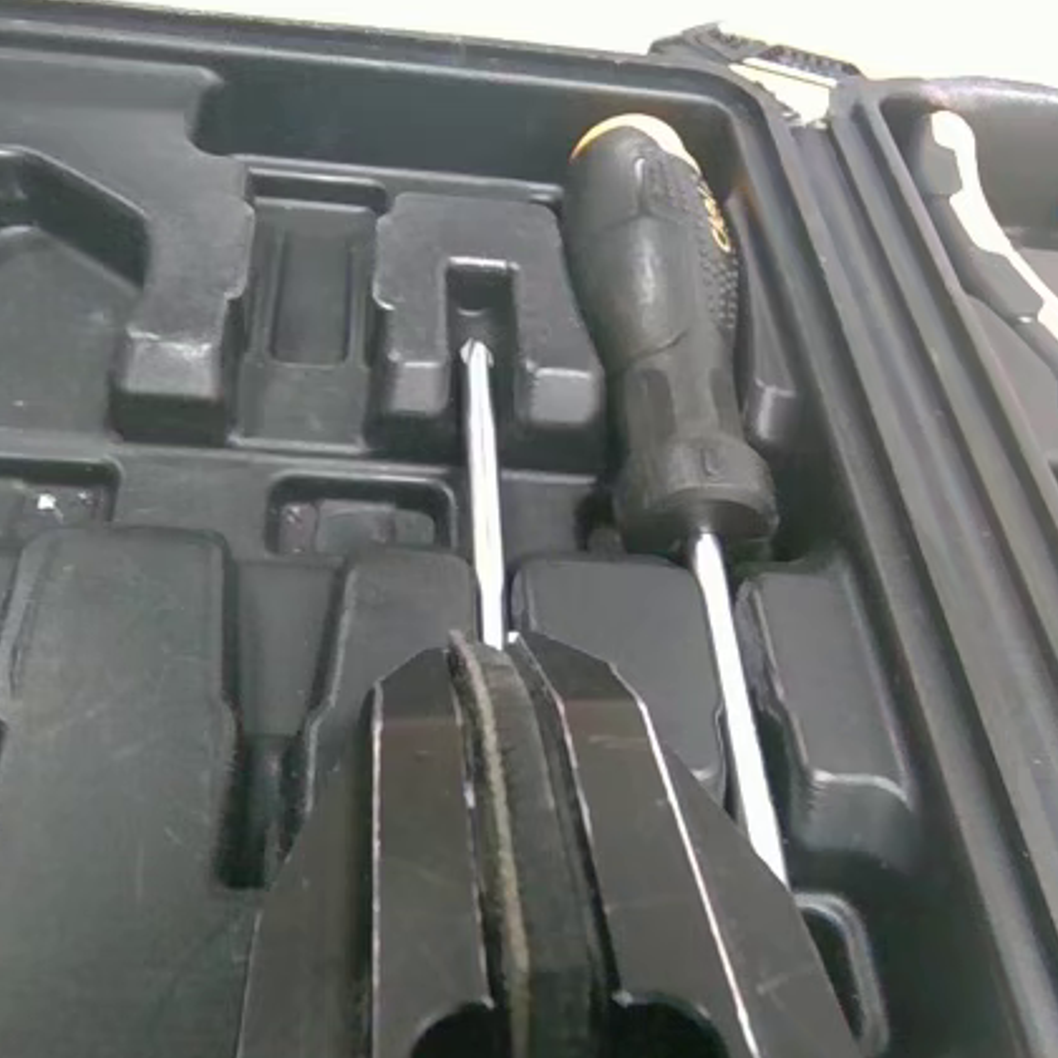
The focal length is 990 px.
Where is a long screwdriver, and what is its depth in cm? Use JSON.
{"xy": [653, 260], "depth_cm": 13.8}
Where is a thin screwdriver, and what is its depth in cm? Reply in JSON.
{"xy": [479, 361], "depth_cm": 13.7}
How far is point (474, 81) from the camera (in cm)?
16.3
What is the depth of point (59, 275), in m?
0.148
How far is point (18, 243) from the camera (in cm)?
15.1
